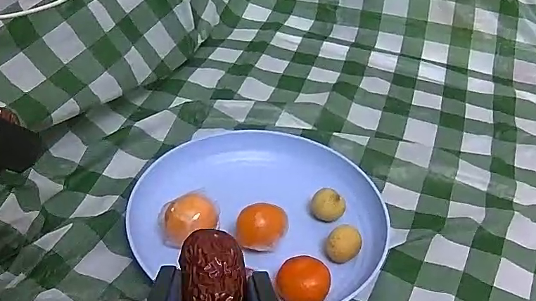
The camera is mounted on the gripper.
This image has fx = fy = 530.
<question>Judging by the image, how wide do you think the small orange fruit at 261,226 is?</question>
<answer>3.8 centimetres.</answer>
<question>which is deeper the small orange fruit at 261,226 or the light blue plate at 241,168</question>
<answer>The light blue plate.</answer>
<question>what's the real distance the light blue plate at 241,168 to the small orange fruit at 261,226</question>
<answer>8.7 centimetres.</answer>
